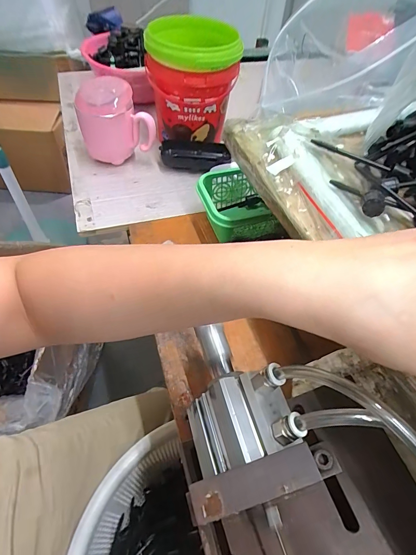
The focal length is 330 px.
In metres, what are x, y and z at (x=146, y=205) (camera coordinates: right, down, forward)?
(-0.085, -0.100, 0.453)

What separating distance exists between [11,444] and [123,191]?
13.98 inches

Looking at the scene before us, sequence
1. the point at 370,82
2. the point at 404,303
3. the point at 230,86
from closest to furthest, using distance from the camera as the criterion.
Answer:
the point at 404,303
the point at 370,82
the point at 230,86

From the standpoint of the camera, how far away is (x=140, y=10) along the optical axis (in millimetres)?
881

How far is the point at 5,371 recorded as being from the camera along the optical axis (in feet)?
2.427

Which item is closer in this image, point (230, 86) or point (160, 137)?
point (230, 86)

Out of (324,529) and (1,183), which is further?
(1,183)

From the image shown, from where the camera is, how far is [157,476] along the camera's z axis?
492 millimetres

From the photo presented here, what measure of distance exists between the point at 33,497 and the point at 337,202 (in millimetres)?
430

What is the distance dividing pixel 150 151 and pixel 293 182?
0.965 ft

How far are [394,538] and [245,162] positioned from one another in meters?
0.305

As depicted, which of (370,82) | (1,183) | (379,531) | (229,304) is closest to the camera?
(229,304)

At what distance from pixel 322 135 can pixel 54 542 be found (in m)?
0.507

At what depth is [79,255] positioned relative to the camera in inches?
8.45

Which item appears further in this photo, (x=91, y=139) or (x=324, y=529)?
(x=91, y=139)

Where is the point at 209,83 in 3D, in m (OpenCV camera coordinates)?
(0.002, -0.262, 0.443)

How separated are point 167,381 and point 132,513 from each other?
0.941 ft

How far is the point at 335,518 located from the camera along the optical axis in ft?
0.707

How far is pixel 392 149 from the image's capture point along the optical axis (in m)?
0.288

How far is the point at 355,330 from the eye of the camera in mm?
132

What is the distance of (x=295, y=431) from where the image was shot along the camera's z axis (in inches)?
7.45

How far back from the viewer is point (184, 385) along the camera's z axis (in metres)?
0.307

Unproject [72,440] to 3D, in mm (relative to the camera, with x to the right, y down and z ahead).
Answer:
(-172, 206, 416)
